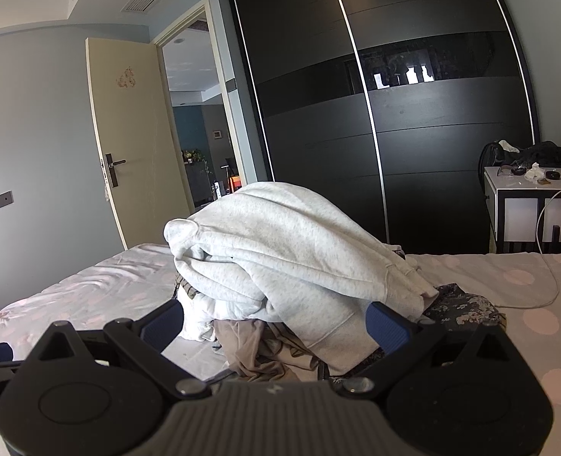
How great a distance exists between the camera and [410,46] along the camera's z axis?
1.145m

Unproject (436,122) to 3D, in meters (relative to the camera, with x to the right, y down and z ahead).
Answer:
(0.794, -0.543, 1.230)

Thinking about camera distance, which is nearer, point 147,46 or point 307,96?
point 307,96

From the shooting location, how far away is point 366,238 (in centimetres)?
39.3

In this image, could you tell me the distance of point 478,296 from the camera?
1.217 feet

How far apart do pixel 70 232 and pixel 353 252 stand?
207.2 cm

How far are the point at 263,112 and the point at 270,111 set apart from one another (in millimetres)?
59

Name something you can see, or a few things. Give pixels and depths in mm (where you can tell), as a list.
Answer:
- bedside table (533, 203)
- light grey sweatshirt (281, 245): 375 mm
- black sliding wardrobe (396, 130): 1377 mm

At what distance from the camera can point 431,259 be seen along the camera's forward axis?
548mm

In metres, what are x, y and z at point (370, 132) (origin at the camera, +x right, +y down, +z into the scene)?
(0.497, -0.529, 1.465)

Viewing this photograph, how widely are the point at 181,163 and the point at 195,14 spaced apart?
4.453ft

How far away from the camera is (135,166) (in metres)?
1.994

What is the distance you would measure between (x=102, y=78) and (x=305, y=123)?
1.607 m

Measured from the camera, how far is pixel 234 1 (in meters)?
1.598

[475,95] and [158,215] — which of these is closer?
[475,95]

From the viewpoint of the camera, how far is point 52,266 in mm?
1529

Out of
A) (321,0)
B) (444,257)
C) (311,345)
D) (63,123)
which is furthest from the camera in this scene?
(63,123)

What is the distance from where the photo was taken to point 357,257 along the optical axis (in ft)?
1.093
